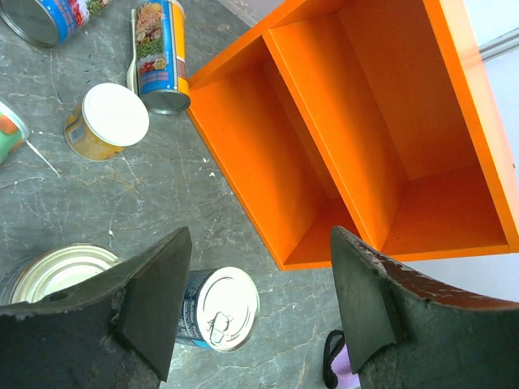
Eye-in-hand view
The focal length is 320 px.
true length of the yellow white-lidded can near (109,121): 3.6 inches
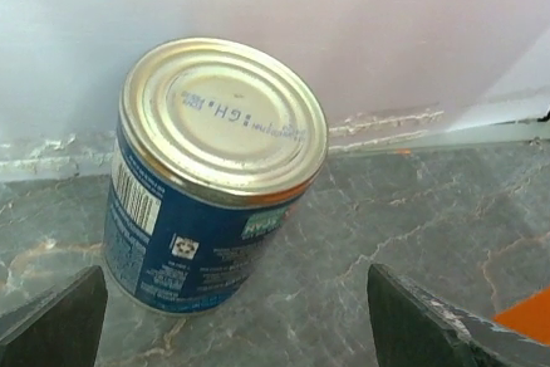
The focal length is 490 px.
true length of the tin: 5.2 inches
